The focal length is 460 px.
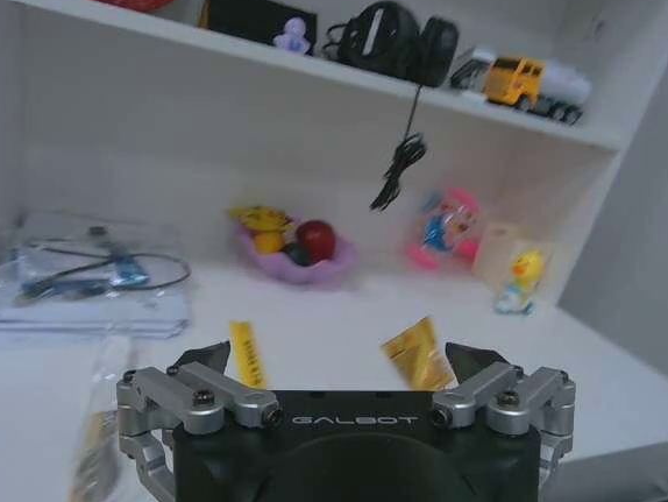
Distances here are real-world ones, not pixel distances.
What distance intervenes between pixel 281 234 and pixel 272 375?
0.316 m

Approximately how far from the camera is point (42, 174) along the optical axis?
70.3cm

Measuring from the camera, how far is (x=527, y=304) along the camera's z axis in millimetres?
877

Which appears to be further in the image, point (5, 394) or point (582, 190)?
point (582, 190)

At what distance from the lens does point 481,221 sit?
3.636 feet

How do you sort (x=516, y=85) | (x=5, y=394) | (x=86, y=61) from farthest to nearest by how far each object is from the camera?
(x=516, y=85) → (x=86, y=61) → (x=5, y=394)

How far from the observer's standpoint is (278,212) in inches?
31.78

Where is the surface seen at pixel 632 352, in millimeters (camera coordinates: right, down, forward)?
(799, 271, 1242)

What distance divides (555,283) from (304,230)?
53.7 cm

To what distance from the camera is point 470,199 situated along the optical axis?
986 mm

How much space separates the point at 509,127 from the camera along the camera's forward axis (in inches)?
40.24

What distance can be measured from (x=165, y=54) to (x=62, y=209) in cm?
30.6

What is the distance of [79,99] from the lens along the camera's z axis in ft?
2.230

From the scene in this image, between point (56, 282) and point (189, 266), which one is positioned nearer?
point (56, 282)

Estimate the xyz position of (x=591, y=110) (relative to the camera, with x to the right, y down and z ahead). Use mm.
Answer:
(503, -276, 898)

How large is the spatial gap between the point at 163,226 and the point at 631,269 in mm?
1202

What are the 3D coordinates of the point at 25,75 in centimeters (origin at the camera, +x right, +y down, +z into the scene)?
(-45.1, -25.7, 64.0)

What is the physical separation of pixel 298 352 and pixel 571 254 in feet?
2.077

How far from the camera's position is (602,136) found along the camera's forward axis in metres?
0.812

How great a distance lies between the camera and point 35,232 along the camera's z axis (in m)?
0.655

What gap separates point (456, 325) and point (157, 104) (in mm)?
614

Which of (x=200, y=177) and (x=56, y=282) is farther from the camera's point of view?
(x=200, y=177)

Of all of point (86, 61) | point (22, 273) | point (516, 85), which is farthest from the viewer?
point (516, 85)
